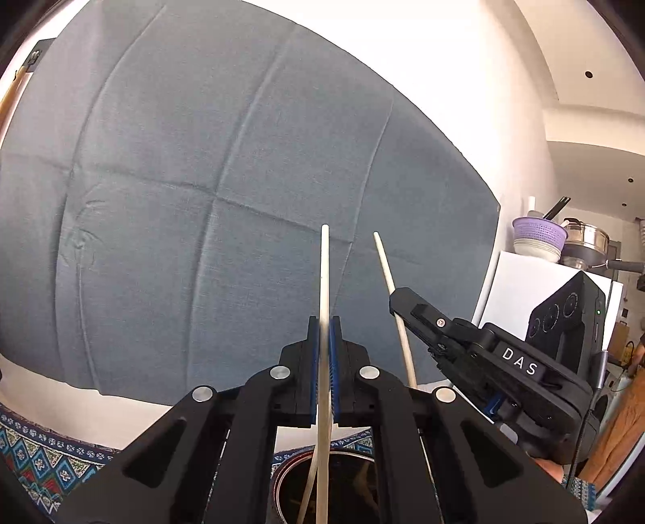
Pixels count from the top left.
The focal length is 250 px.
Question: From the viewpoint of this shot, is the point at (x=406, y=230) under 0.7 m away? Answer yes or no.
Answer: Yes

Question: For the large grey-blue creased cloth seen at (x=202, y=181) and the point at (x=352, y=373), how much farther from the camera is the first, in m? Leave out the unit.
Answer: 0.169

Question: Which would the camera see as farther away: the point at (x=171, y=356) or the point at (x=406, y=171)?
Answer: point at (x=406, y=171)

